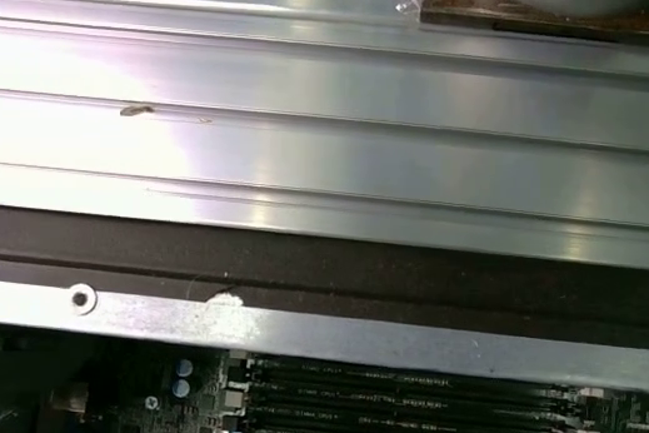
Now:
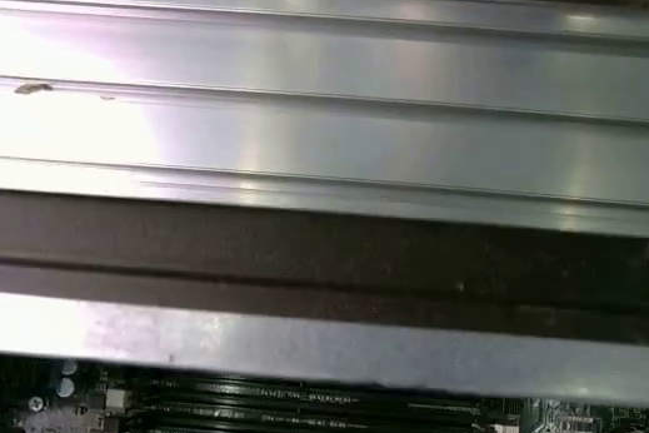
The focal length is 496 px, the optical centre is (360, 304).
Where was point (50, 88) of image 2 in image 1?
[152, 110]
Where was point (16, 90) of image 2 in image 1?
[121, 112]
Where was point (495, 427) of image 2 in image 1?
[578, 432]
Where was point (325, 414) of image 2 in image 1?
[418, 418]
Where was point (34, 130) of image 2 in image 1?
[140, 149]
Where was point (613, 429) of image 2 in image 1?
out of view
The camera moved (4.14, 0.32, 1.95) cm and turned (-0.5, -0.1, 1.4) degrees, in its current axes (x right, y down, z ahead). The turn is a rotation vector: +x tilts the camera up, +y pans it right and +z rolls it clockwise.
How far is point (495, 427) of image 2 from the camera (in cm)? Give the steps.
In image 1: (578, 432)
Lens distortion: small
Without the rotation = (578, 432) rotated by (0.5, 0.1, -1.4) degrees = (582, 422)
Parallax in x = 582 − 495 = 87 px
Pixels from centre = 582 − 360 = 222 px
Depth = (focal length × move right − pixels from centre × move ahead) / parallax = (496 × 4.14 − 222 × 1.95) / 87 = (2053.44 − 432.9) / 87 = 1620.54 / 87 = 18.6 cm
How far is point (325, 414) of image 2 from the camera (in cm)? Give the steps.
In image 1: (418, 418)
Lens distortion: small
Without the rotation = (418, 418) rotated by (0.5, 0.1, -1.4) degrees = (421, 412)
Parallax in x = 421 − 325 = 96 px
Pixels from centre = 421 − 360 = 61 px
Depth = (focal length × move right − pixels from centre × move ahead) / parallax = (496 × 4.14 − 61 × 1.95) / 96 = (2053.44 − 118.95) / 96 = 1934.49 / 96 = 20.2 cm
